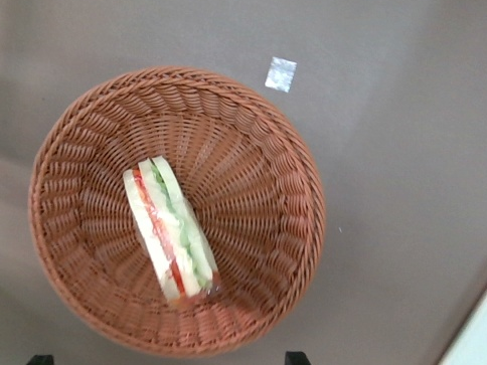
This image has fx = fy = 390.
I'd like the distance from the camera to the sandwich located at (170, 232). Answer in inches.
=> 14
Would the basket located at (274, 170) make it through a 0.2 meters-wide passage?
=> No.
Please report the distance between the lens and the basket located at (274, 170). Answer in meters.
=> 0.41
